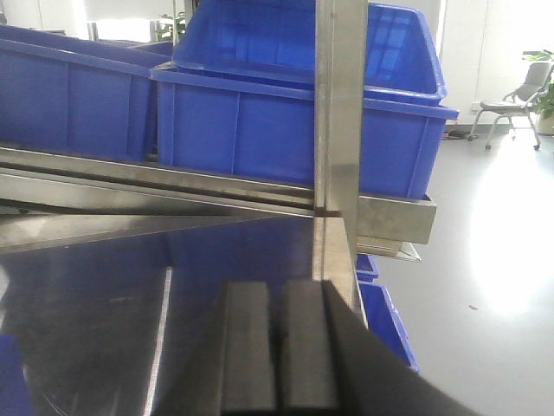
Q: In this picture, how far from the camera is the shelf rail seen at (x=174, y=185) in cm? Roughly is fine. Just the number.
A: 67
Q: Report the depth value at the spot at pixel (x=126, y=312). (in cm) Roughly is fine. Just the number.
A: 40
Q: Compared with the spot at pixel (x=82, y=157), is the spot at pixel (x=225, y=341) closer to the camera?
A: Yes
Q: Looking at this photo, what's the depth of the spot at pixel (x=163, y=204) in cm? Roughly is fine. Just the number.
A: 65
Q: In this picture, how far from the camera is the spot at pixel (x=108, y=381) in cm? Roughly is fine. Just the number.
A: 31
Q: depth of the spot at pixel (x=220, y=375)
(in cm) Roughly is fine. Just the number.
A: 8
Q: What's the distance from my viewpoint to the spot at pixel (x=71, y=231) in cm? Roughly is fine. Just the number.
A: 58
